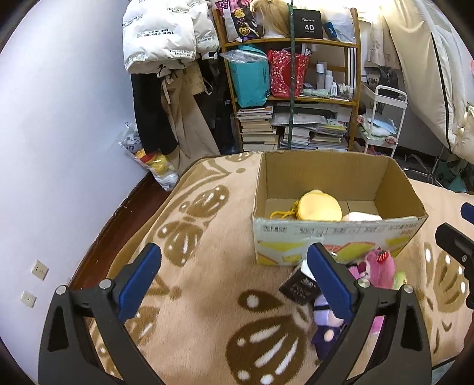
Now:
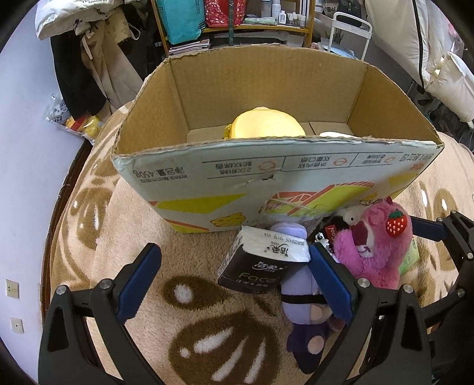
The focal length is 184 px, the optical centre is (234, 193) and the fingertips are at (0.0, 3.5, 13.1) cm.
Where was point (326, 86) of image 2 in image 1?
[360, 177]
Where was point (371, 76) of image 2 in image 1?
[390, 170]
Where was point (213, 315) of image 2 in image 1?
[269, 316]
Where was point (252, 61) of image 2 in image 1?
[315, 160]
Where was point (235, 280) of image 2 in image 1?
[289, 288]
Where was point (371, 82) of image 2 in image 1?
[390, 174]
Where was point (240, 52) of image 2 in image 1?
[308, 154]
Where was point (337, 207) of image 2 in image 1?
[354, 256]
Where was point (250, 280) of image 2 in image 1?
[297, 290]
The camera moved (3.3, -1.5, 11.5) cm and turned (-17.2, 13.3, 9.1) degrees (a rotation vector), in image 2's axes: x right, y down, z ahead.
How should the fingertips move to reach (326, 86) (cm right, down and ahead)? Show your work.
Same point in image 1: (360, 177)
Lens distortion: too large to triangulate
Estimated depth ≈ 17.4 cm
Right of the camera ≈ 11.2 cm
Down from the camera ≈ -13.0 cm
From the fingertips = (right, down, depth) - fingertips = (11.2, -13.0, 17.4) - (0.0, 3.5, 13.1) = (11.2, -16.5, 4.3) cm
Is that point where the fingertips would close? no
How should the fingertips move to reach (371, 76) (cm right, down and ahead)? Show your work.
Same point in image 1: (390, 170)
Lens distortion: too large to triangulate
Estimated depth ≈ 14.1 cm
Right of the camera ≈ 16.7 cm
Down from the camera ≈ -14.2 cm
From the fingertips = (right, down, depth) - fingertips = (16.7, -14.2, 14.1) - (0.0, 3.5, 13.1) = (16.7, -17.7, 1.0) cm
Is that point where the fingertips would close? no
